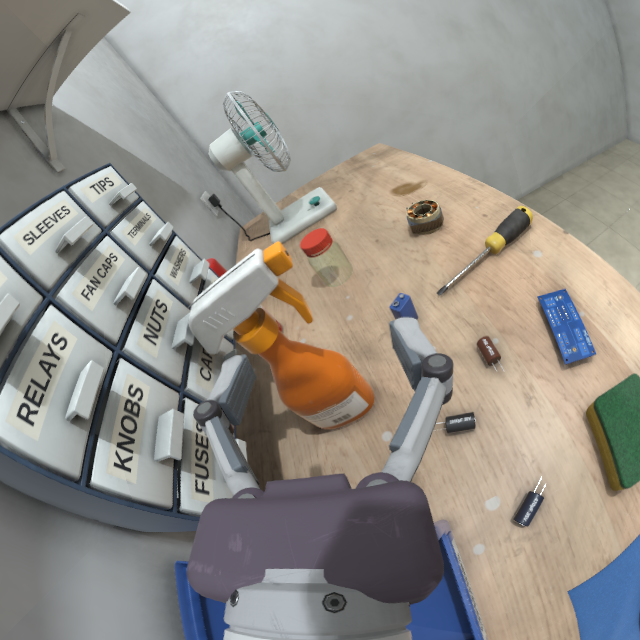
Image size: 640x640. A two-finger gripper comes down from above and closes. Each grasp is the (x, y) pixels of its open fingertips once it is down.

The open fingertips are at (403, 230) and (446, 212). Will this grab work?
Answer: Yes

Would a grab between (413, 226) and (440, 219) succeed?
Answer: No

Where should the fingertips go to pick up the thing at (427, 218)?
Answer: [[404, 227], [448, 214]]

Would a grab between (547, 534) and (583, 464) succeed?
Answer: No

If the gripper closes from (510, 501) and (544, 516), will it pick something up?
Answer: Yes

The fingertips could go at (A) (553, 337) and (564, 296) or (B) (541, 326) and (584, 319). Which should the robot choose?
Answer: B

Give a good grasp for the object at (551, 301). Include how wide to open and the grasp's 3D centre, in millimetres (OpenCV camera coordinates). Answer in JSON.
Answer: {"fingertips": [[541, 334], [587, 321]], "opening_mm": 66, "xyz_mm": [279, 9, 225]}

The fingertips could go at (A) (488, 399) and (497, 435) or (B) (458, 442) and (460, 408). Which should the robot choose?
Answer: B

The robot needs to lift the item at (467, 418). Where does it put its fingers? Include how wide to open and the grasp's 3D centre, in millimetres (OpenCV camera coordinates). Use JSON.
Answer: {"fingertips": [[458, 407], [463, 443]], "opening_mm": 40, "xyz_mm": [143, 107, 240]}

